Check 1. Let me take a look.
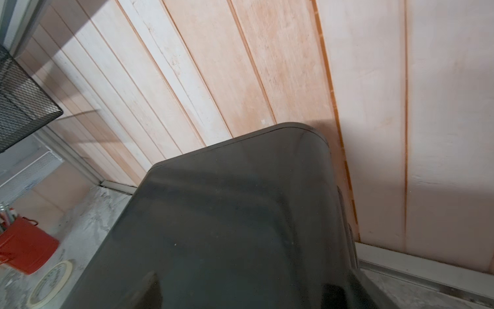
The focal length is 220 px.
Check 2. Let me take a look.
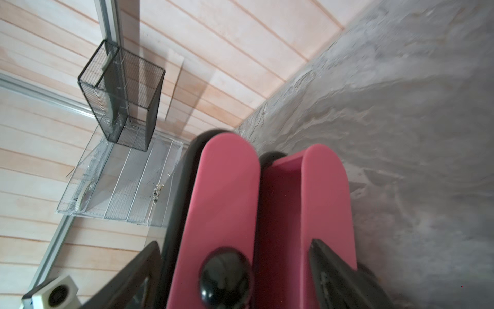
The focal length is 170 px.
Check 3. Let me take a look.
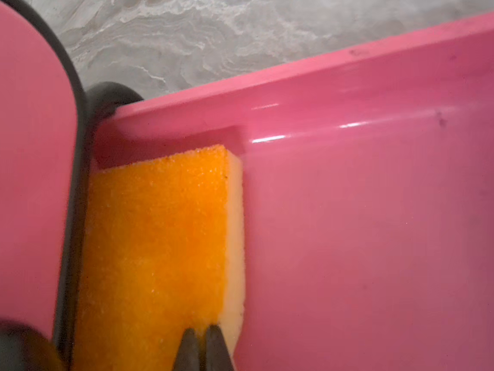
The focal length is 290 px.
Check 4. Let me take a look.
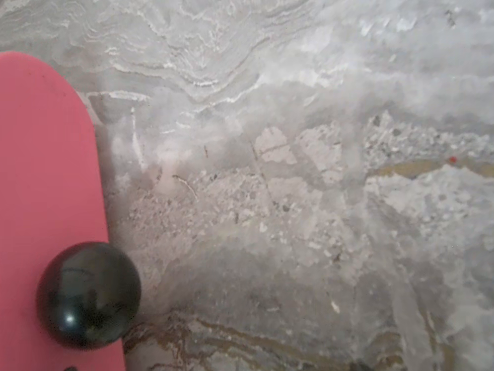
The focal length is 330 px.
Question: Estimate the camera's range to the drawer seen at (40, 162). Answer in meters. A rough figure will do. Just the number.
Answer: 0.11

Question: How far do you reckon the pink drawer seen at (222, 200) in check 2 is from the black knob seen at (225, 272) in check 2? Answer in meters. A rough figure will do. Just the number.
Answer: 0.04

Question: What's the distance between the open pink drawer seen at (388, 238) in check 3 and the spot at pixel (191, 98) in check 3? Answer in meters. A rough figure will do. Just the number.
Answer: 0.09

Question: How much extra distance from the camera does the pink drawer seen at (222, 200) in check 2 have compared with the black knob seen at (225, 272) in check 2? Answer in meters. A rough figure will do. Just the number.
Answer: 0.03

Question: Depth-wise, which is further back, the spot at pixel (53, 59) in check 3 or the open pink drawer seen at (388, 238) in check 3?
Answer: open pink drawer seen at (388, 238) in check 3

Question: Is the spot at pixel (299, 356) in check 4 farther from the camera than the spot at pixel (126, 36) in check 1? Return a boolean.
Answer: False

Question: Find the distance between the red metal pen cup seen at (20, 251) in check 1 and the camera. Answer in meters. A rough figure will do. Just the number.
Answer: 0.55

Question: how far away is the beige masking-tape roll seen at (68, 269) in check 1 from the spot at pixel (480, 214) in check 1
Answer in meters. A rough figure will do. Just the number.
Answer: 0.72

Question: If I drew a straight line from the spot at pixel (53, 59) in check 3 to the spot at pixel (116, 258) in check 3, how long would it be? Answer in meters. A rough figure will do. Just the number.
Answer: 0.07

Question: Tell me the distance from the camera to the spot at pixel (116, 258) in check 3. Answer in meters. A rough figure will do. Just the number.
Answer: 0.11

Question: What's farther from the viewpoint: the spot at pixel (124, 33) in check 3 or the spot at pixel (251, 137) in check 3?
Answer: spot at pixel (124, 33) in check 3

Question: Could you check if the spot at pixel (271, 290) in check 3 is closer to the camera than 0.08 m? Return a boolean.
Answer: False

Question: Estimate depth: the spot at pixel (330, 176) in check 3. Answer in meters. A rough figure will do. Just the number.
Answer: 0.12

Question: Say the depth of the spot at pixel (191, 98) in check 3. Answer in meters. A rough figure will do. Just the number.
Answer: 0.11

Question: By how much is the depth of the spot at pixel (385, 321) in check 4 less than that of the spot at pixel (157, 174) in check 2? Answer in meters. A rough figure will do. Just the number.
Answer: 0.60

